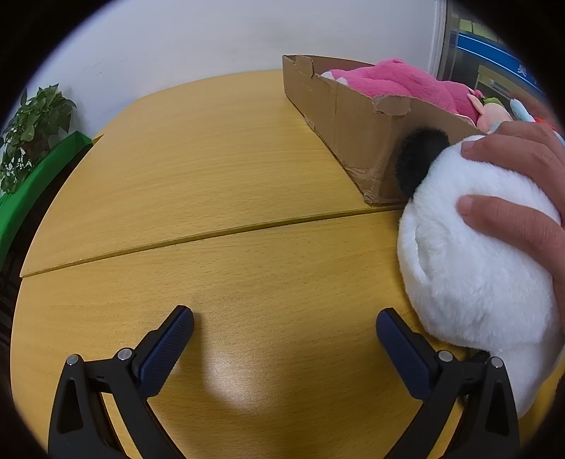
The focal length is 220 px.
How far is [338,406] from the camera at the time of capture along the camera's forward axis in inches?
3.66

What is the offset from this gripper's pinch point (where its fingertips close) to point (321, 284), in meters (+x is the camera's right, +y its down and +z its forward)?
(0.026, -0.008, 0.010)

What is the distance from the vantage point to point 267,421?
8.9cm

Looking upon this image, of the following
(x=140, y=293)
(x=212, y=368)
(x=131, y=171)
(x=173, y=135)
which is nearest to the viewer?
(x=212, y=368)

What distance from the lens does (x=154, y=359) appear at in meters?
0.066

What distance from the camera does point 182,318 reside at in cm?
9.8

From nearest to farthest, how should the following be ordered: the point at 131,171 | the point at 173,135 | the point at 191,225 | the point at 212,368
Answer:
the point at 212,368 < the point at 191,225 < the point at 131,171 < the point at 173,135

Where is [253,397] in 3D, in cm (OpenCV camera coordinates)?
(-1.7, 8.6, 9.8)

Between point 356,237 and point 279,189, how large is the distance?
3.20 inches

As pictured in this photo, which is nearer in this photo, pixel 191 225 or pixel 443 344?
pixel 443 344

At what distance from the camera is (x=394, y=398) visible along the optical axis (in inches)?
3.63

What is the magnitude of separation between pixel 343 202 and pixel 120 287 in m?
0.203

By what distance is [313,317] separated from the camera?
0.418ft

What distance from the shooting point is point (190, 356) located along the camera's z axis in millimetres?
110

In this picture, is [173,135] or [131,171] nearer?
[131,171]

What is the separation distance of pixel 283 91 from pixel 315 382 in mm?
507

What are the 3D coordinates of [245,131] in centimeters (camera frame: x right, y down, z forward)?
(-5.2, -15.5, 26.8)

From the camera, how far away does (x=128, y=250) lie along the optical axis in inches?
6.08

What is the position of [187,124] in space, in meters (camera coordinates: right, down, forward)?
(-0.162, -0.200, 0.300)

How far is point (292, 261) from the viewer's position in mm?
151

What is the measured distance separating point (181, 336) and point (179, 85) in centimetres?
82.2

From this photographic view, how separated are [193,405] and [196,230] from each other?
12.9cm

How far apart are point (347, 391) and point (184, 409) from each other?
0.312ft

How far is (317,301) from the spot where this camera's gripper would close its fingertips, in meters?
0.023

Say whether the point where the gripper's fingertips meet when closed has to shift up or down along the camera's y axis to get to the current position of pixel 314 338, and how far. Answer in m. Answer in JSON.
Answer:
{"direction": "down", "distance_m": 0.021}

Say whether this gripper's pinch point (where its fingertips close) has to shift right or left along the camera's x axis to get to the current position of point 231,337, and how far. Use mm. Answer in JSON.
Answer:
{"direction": "left", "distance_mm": 31}

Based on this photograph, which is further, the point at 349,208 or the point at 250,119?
the point at 250,119
